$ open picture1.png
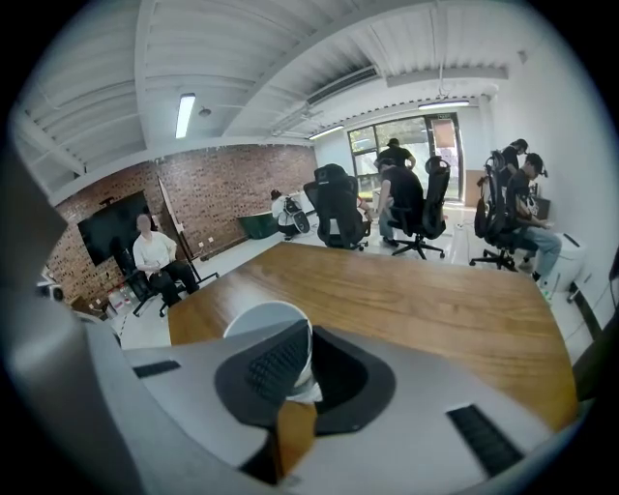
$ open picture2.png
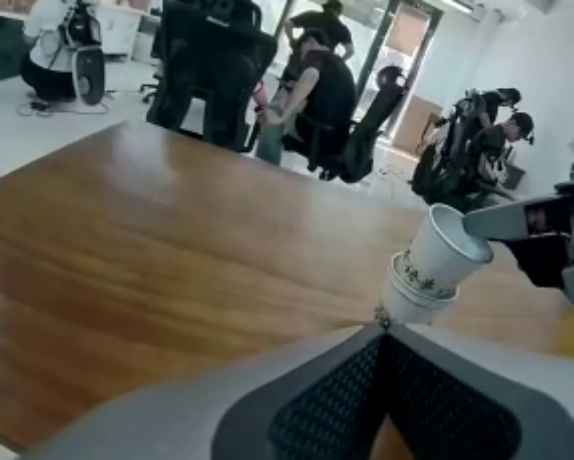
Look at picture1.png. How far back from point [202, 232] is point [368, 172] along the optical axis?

1.65 m.

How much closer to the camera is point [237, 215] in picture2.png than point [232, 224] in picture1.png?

2.95 m.

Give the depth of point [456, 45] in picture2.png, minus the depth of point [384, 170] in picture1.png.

2.62 m.

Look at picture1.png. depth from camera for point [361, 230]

1.34 m.

